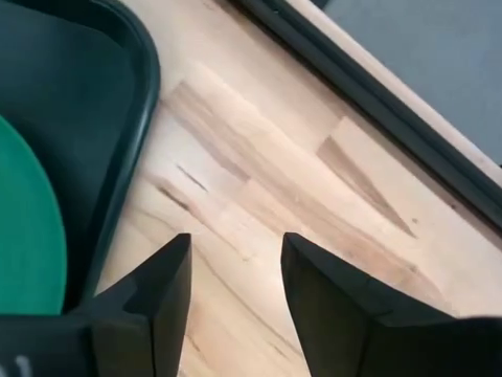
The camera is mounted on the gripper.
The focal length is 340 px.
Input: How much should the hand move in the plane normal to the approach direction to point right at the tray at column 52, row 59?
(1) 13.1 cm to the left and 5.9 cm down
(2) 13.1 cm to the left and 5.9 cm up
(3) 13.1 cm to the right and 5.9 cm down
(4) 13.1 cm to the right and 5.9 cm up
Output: (2)
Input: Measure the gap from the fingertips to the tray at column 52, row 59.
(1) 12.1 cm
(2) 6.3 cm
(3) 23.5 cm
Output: (3)
